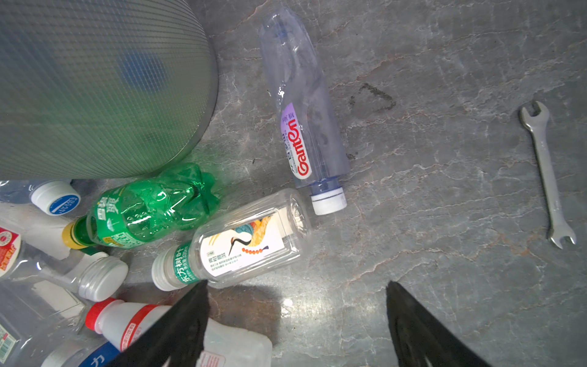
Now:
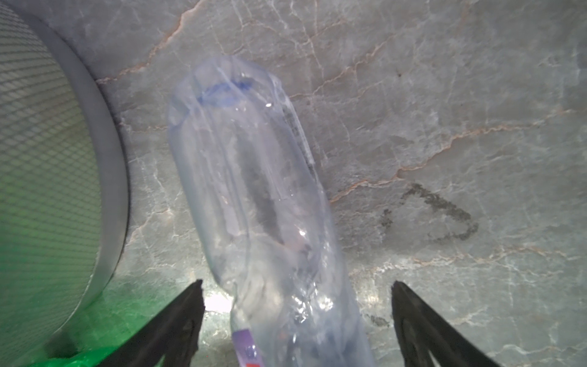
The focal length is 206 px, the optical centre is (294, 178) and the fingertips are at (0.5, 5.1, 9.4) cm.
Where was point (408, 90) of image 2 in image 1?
[361, 40]
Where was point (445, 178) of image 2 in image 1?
[379, 80]
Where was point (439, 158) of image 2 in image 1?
[376, 70]
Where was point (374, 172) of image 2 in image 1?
[346, 78]
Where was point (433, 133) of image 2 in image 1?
[372, 59]
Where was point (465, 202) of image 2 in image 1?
[389, 91]
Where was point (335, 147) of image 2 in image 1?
[327, 66]
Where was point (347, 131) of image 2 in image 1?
[333, 59]
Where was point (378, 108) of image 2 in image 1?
[347, 48]
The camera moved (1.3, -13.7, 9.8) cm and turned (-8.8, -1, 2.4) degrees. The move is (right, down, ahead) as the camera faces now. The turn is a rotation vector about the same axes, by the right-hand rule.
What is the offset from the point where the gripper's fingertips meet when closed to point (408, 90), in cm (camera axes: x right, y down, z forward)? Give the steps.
In image 1: (361, 40)
Lens distortion: small, but non-square pixels can throw off triangulation
Depth by eye ~ 10.4 cm
Right of the camera ~ 5.7 cm
Down from the camera ~ -4.1 cm
From the fingertips = (right, down, depth) - fingertips = (5.7, -4.1, 10.4) - (0.5, 5.1, 9.4) = (5.2, -9.2, 1.0) cm
Would closing now pinch that exact spot? no
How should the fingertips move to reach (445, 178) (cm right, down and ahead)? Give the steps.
In image 1: (379, 80)
Lens distortion: small, but non-square pixels can throw off triangulation
Depth by eye ~ 10.7 cm
Right of the camera = (x - centre x) * depth / focal length = (445 - 294) * 10.7 / 206 = 7.8 cm
Down from the camera = (y - centre y) * depth / focal length = (178 - 178) * 10.7 / 206 = 0.0 cm
From the fingertips = (right, down, depth) - fingertips = (7.8, 0.0, 10.7) - (0.5, 5.1, 9.4) = (7.3, -5.1, 1.3) cm
Would closing now pinch that exact spot? no
